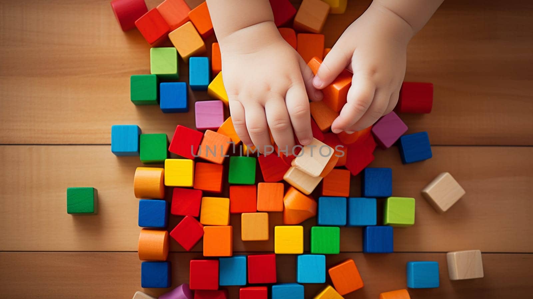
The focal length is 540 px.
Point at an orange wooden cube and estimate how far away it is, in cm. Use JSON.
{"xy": [346, 277], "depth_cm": 41.4}
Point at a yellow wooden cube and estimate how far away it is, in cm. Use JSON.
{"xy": [218, 89], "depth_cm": 40.9}
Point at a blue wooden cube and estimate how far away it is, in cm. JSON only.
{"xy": [422, 274], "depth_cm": 41.8}
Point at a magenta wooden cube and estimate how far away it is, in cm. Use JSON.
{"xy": [388, 130], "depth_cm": 41.9}
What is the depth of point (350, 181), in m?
0.431
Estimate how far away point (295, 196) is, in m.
0.408
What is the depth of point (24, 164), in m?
0.426
